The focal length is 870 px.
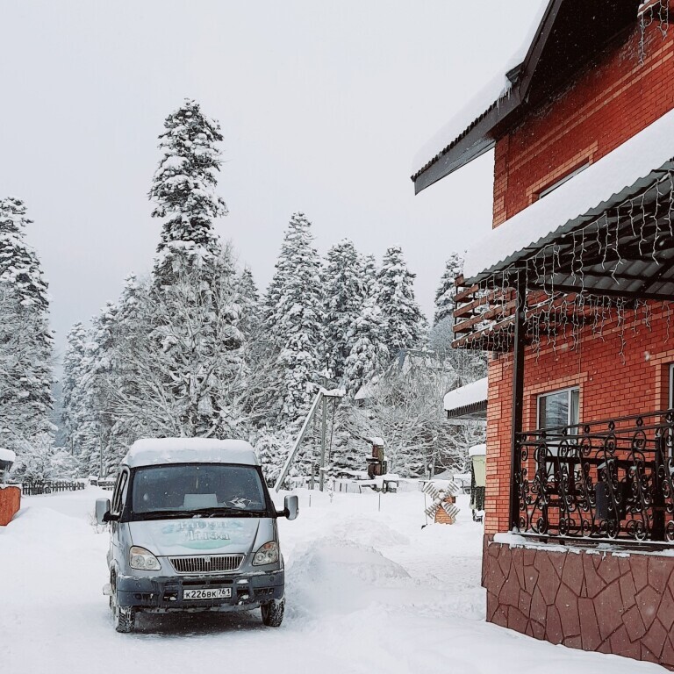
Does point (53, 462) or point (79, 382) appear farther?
point (79, 382)

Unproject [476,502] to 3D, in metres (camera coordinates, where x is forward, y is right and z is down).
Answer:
(29.92, 4.79, 5.69)

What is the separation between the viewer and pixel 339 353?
6159cm

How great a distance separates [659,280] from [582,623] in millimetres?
3920

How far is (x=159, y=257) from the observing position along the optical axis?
115 feet

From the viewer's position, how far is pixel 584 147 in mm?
11938

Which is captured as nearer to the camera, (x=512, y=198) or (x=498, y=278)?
(x=498, y=278)

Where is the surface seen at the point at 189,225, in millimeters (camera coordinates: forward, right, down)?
(35531, -6043, -4573)

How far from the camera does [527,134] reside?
1367 centimetres

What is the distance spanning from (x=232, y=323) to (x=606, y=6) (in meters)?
24.5

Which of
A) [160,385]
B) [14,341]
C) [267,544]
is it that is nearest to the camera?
[267,544]

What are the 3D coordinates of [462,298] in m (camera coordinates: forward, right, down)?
(13.97, 2.02, -0.61)

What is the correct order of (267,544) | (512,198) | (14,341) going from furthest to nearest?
(14,341), (512,198), (267,544)

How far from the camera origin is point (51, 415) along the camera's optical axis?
50500 mm

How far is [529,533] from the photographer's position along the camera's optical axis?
876 cm

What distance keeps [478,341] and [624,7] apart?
16.9 ft

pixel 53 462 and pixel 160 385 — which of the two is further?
pixel 53 462

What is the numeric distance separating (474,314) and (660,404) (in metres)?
4.60

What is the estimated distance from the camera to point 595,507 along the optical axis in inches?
305

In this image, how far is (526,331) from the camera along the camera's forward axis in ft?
40.9

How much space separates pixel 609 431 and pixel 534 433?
53.5 inches

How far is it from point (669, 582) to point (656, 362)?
4.21 metres

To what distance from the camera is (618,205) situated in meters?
6.69
